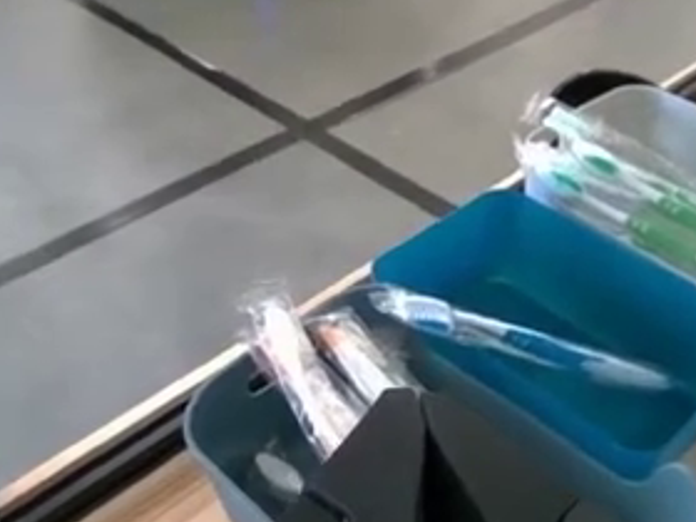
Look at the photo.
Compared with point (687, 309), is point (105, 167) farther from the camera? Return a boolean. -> true
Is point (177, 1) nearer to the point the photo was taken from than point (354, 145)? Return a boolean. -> false
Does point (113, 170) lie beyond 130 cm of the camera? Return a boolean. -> true
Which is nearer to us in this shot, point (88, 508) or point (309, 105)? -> point (88, 508)
